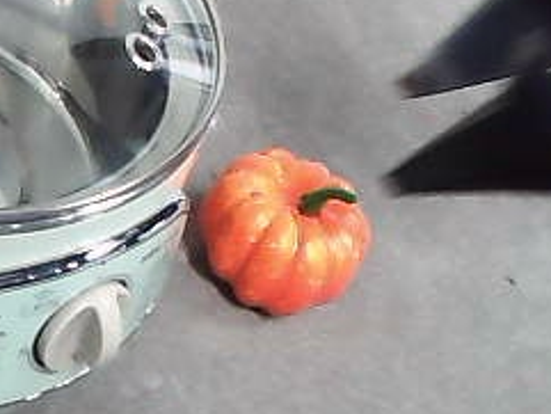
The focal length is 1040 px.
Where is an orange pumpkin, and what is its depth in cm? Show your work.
Position in the image: (284, 225)
Edge pixels: (215, 186), (350, 280)
Size in pixels = sqrt((350 - 215)**2 + (280 - 186)**2) = 165 px
Physical size ~ 8.0 cm
Distance = focal length * physical size / size in pixels = 1040 * 8.0 / 165 = 50.4 cm
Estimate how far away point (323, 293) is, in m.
0.503
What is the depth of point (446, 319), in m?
0.552
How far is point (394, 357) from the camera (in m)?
0.520
